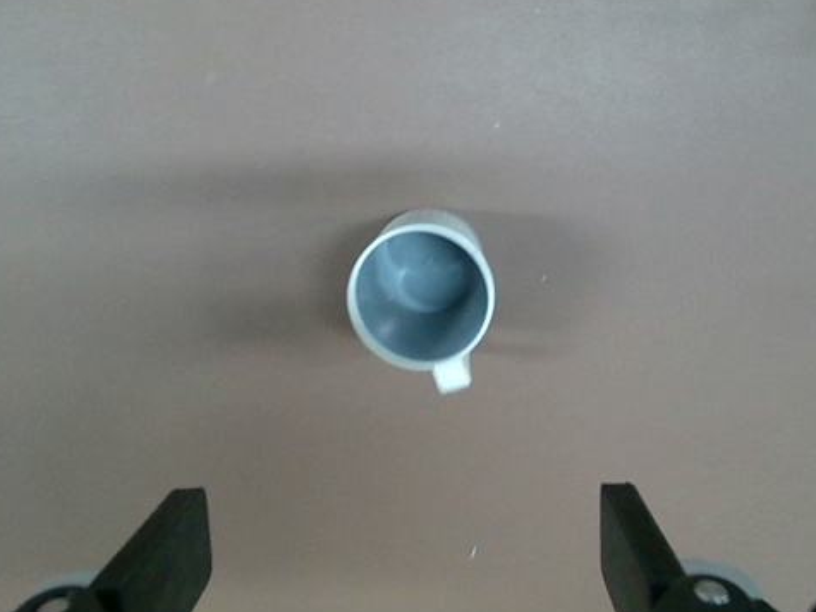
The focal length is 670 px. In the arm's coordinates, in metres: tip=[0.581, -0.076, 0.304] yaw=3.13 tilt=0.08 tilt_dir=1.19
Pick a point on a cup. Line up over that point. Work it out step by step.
Cup: pixel (421, 289)
Spot straight below the gripper: (444, 255)
Error right in the image ≈ -0.016 m
Error up in the image ≈ -0.025 m
Image right, in the arm's axes = (cos(yaw), sin(yaw)) = (cos(3.13), sin(3.13)) = (-1.000, 0.012)
Image up, in the arm's axes = (-sin(yaw), cos(yaw)) = (-0.012, -1.000)
Move = error right × image right + error up × image up = -0.016 × (-1.000, 0.012) + (-0.025) × (-0.012, -1.000) = (0.016, 0.025) m
Target = tip + move = (0.581, -0.076) + (0.016, 0.025) = (0.597, -0.051) m
Distance to move = √(0.016² + 0.025²) = 0.030 m
Already lined up (within 0.02 m)? 0.030 ≥ 0.02, so no
